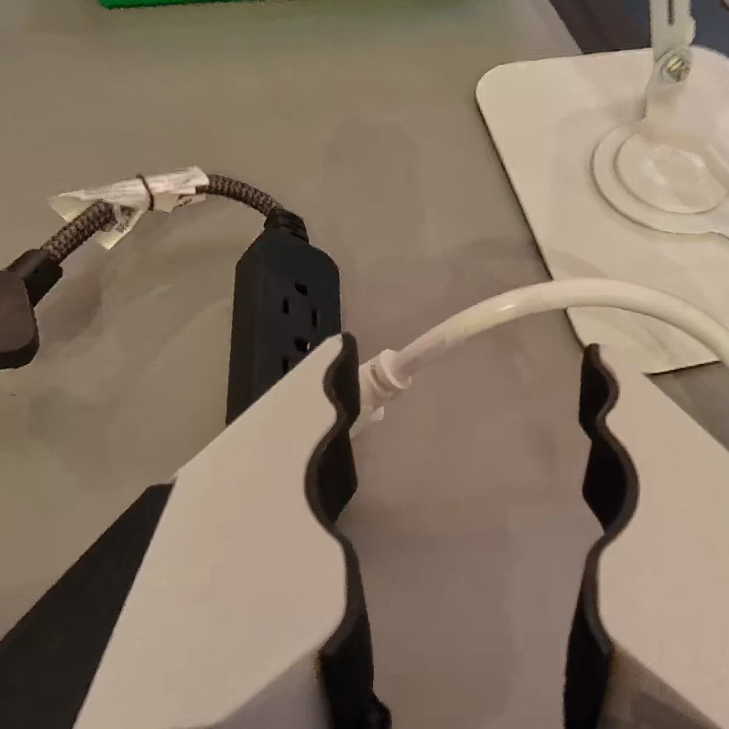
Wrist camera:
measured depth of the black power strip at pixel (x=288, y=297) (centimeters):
28
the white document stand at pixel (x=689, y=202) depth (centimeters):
32
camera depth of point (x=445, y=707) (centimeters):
22
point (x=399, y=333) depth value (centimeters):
30
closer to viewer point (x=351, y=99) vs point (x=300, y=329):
point (x=300, y=329)
